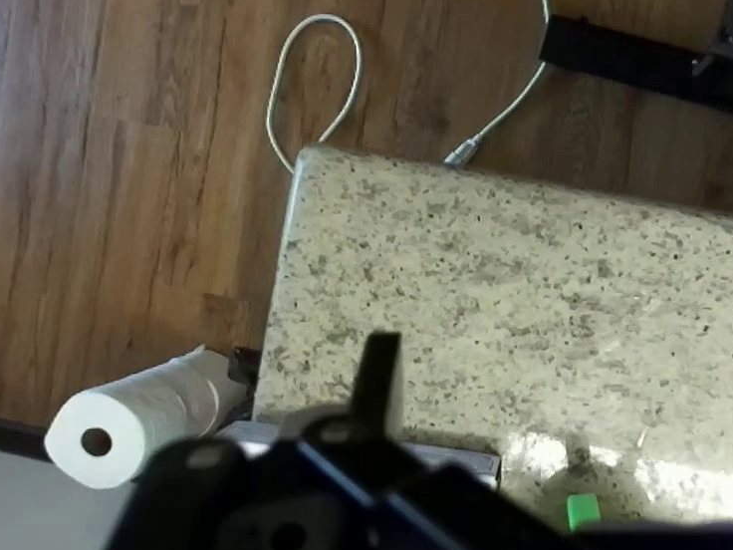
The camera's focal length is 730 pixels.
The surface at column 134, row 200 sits 50.1 inches from the camera.
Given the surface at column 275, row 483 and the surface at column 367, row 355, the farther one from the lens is the surface at column 367, row 355.
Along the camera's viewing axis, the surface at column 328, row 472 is 4.2 inches out.
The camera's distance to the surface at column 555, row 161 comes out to 43.9 inches.
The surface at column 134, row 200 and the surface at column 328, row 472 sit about 48.6 inches from each other.
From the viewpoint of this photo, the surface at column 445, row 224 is 14.4 inches away.
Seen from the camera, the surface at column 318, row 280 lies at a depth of 15.0 inches.
